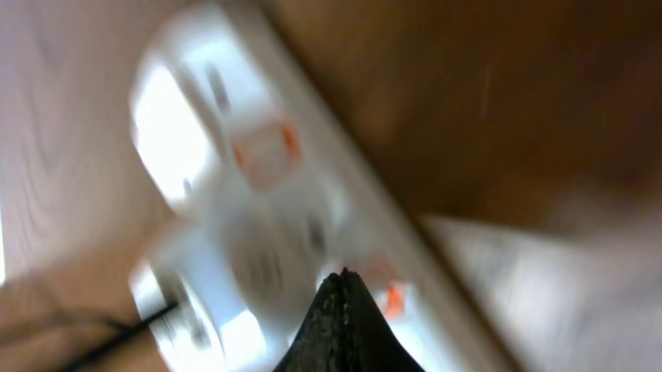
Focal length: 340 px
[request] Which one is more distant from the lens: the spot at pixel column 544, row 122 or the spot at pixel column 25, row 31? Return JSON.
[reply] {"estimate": "spot at pixel column 25, row 31"}
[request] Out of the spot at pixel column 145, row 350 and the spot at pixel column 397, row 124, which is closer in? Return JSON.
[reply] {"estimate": "spot at pixel column 397, row 124"}
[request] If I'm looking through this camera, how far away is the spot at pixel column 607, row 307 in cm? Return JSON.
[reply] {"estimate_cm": 8.4}
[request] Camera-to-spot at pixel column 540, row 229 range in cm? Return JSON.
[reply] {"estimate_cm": 8.7}
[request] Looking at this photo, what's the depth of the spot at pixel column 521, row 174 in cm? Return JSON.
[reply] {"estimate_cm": 8.6}
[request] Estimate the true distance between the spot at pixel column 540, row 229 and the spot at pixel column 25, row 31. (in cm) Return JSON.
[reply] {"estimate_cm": 33.8}
